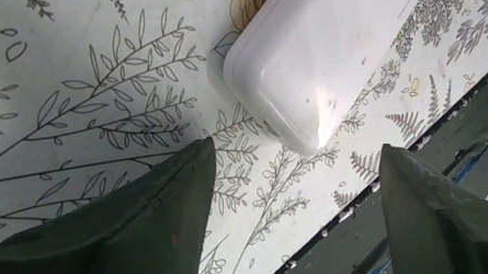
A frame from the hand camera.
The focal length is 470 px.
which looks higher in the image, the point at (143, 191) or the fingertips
the fingertips
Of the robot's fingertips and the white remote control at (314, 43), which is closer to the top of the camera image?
the white remote control at (314, 43)
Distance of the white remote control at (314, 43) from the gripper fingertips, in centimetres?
3.6 centimetres
